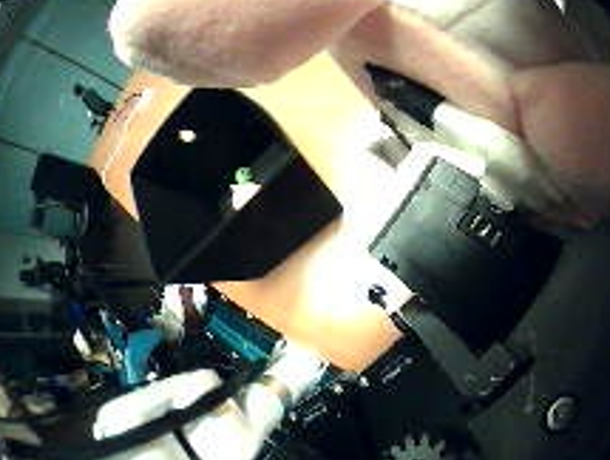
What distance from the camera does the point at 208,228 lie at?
1.610 feet

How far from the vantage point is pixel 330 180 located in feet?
1.65

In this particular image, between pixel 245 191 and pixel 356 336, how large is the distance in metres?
0.41

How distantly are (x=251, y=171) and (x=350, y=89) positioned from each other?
36.2 cm

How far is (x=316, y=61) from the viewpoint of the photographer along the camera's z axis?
1.897ft

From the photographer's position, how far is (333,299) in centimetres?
45.6

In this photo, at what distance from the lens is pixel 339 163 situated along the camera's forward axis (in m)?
0.50

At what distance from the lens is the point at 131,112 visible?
1.11 meters

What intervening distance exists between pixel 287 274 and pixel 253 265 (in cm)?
11.7

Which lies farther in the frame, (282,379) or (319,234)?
(319,234)

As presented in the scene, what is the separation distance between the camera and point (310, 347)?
0.46m

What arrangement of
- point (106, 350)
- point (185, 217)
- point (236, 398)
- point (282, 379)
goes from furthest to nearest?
point (106, 350), point (185, 217), point (282, 379), point (236, 398)

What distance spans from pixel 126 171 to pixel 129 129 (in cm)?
40.3

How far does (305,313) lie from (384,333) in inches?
7.08

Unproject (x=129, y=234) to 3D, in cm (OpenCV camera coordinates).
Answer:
(-227.0, 5.8, 221.5)

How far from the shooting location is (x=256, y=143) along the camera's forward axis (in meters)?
0.53

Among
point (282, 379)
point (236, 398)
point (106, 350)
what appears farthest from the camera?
point (106, 350)

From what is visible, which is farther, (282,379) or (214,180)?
(214,180)

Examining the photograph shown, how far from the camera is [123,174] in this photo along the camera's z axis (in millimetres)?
944

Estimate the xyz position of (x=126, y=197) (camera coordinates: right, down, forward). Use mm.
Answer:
(-926, -173, 875)

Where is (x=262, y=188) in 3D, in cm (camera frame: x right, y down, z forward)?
(-4.5, -4.4, 22.3)

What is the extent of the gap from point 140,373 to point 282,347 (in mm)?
499

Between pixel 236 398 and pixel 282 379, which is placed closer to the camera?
pixel 236 398
